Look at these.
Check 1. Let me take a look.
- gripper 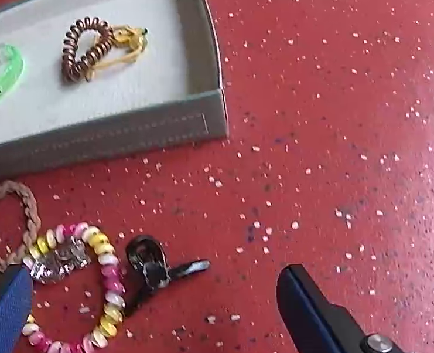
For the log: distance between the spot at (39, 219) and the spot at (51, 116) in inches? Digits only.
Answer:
3.3
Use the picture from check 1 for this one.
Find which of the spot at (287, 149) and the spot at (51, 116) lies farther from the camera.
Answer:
spot at (51, 116)
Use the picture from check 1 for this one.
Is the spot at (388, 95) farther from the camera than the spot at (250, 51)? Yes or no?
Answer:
No.
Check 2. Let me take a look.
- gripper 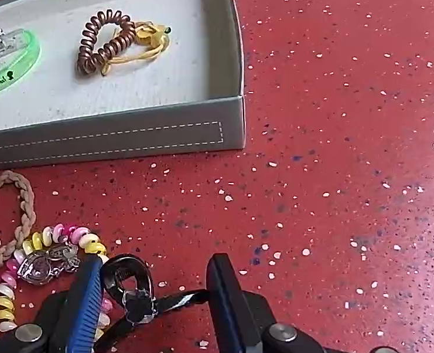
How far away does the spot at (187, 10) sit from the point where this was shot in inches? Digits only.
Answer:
11.0
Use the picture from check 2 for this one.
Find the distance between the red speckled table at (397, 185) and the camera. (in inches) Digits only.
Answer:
6.6
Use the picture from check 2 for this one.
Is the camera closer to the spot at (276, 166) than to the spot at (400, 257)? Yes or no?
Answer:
No.
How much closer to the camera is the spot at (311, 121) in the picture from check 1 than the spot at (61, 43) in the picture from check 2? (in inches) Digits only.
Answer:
2.8
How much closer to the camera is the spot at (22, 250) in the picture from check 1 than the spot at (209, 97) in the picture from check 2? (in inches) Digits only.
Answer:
1.6
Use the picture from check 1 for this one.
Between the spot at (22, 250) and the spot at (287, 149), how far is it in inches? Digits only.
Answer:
6.1
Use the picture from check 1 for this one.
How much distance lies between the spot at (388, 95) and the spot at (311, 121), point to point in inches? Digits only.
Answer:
2.3
